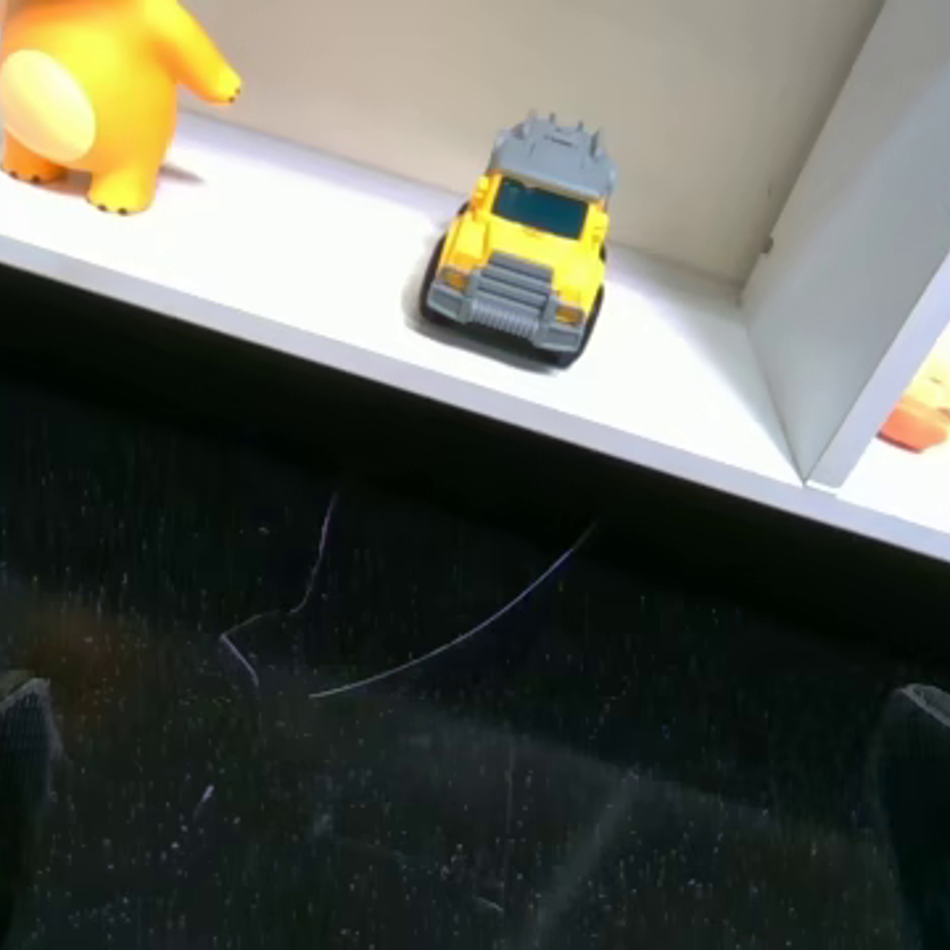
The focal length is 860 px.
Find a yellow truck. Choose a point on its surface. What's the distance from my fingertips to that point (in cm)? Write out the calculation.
Where the fingertips would meet: pixel (414, 793), depth ≈ 9.6 cm
Yellow truck: pixel (523, 236), depth ≈ 29.4 cm
Forward = object depth - fingertip depth = 29.4 - 9.6 = 19.8 cm
Right of the fingertips ≈ 3.8 cm
Down from the fingertips ≈ -11.9 cm
Total distance = √(forward² + right² + down²) = √(19.8² + 3.8² + (-11.9)²) = 23.4 cm
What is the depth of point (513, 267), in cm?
29.0
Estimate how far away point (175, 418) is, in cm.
39.6
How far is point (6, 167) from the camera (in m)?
0.34
